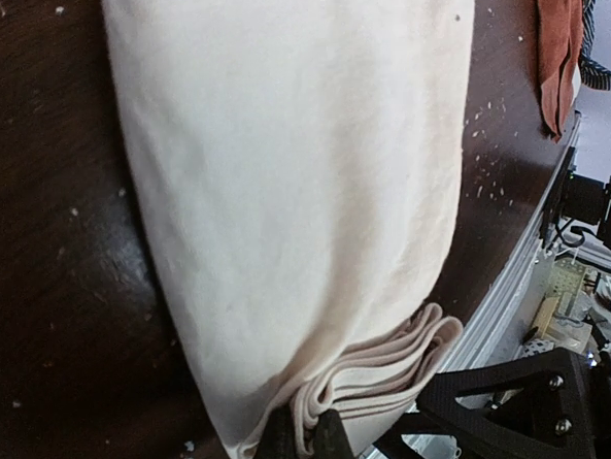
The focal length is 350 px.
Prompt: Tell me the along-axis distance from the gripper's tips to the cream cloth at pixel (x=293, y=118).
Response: 0.3 inches

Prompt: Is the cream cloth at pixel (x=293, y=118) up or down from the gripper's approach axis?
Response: up

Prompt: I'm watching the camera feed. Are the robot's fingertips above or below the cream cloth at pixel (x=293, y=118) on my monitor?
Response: below

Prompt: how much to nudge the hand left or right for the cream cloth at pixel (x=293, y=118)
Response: 0.1 inches to the left

